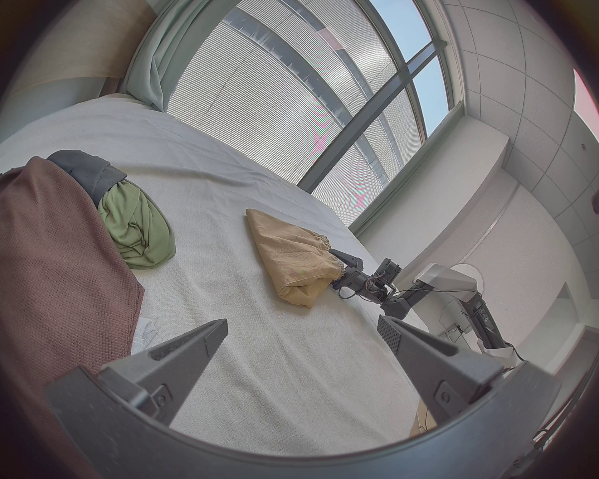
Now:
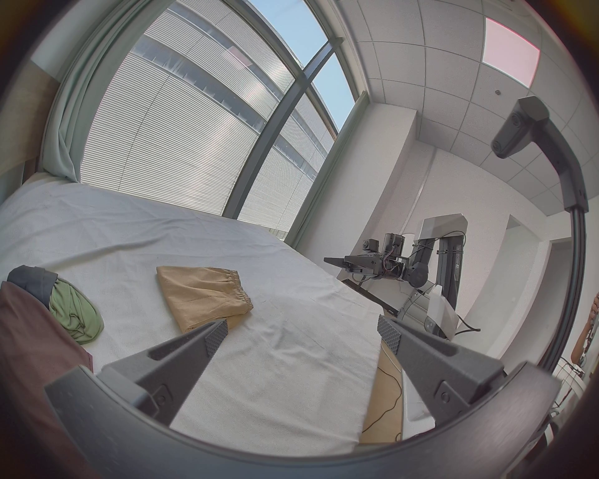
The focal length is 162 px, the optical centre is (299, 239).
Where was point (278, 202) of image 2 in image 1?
[353, 190]
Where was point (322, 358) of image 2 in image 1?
[389, 358]
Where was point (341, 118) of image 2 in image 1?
[432, 125]
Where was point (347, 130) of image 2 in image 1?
[437, 138]
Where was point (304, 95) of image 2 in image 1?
[404, 90]
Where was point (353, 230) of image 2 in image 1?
[417, 242]
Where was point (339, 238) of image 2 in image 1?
[402, 247]
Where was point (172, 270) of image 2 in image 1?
[263, 216]
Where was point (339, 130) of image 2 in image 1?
[428, 135]
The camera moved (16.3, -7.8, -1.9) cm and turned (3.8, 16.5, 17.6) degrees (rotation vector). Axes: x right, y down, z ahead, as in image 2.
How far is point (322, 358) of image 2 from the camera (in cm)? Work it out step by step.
Same point in image 1: (389, 358)
Lens distortion: too large to triangulate
Depth by eye ≈ 41.0 cm
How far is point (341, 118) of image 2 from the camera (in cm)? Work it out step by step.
Same point in image 1: (432, 125)
Lens distortion: too large to triangulate
Depth by eye ≈ 207.7 cm
